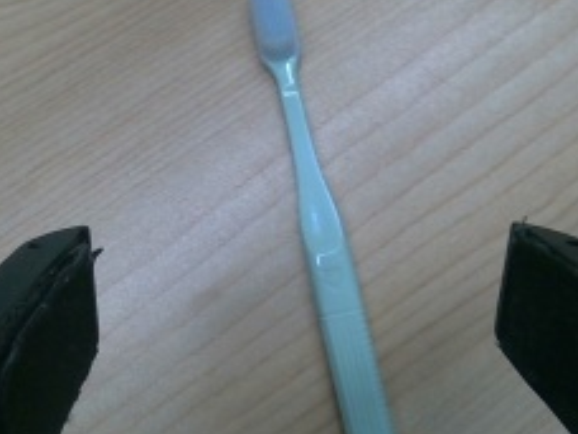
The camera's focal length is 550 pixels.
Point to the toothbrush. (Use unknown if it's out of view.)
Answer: [325, 252]
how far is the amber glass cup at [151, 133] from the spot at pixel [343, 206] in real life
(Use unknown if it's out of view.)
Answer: unknown
